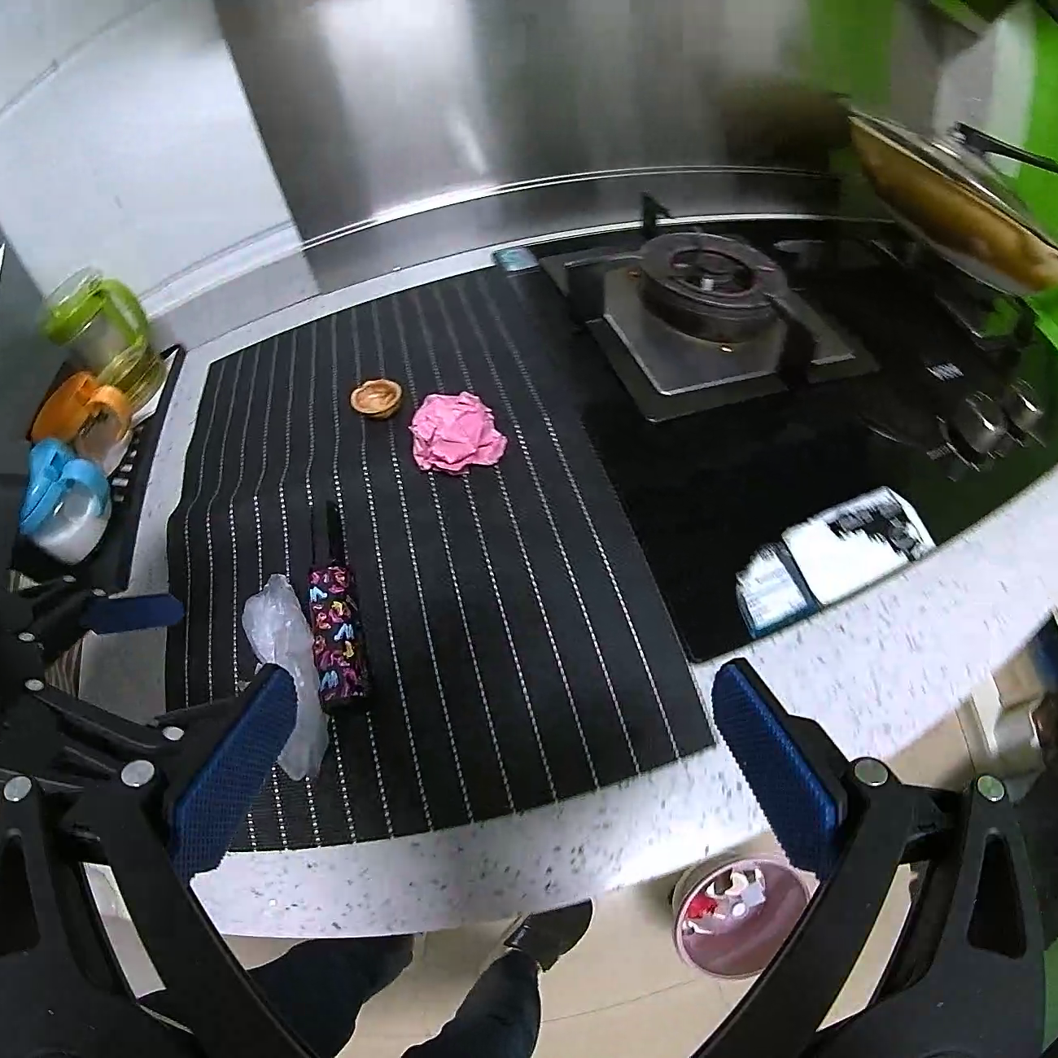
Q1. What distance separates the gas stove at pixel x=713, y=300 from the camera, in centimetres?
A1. 30.2 cm

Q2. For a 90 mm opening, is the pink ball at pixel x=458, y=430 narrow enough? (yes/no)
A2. yes

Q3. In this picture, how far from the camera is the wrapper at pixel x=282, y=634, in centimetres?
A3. 21.6 cm

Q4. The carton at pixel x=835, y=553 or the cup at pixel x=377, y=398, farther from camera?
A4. the cup

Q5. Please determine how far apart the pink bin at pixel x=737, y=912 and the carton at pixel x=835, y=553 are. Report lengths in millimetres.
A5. 756 mm

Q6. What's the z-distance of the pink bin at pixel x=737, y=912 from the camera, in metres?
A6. 0.586 m

